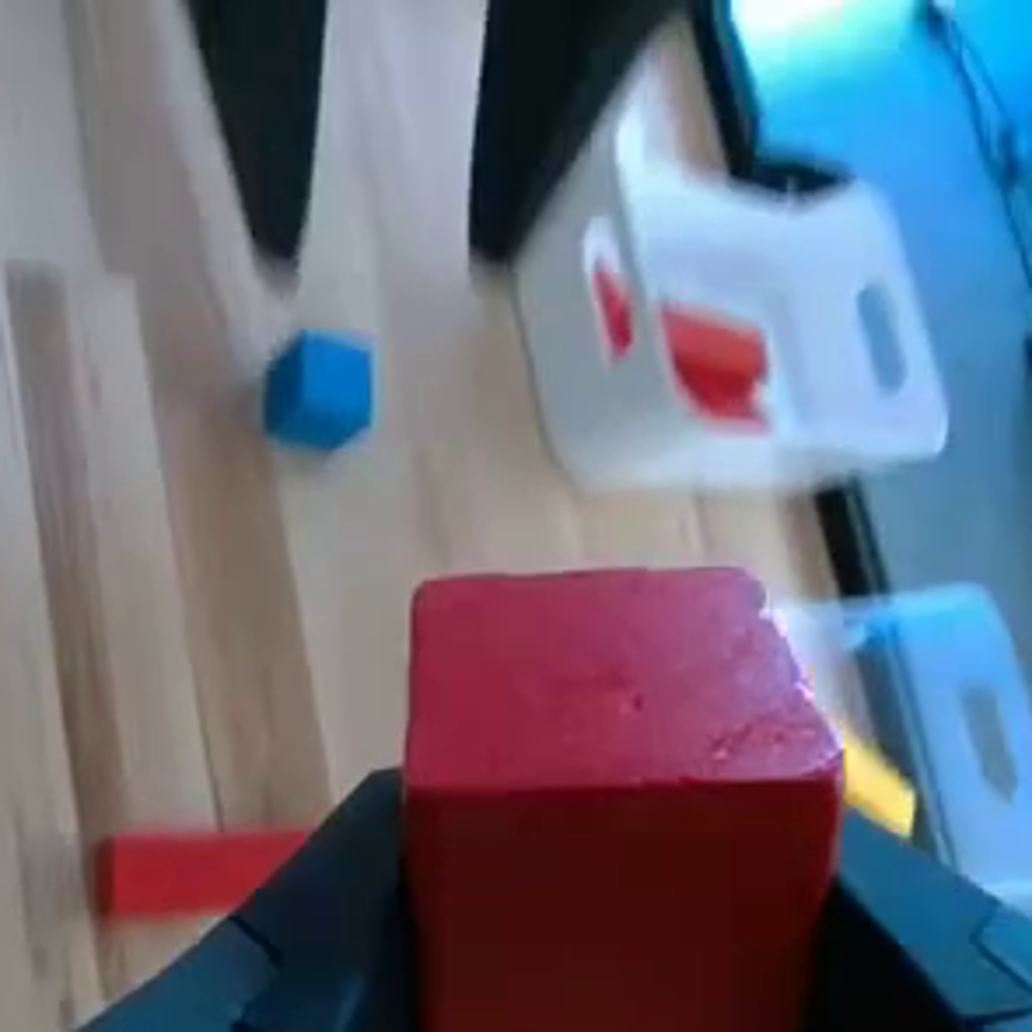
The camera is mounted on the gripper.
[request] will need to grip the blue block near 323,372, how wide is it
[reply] 3.6 cm
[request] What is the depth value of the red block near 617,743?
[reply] 7.6 cm
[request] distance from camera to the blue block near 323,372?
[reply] 40.3 cm
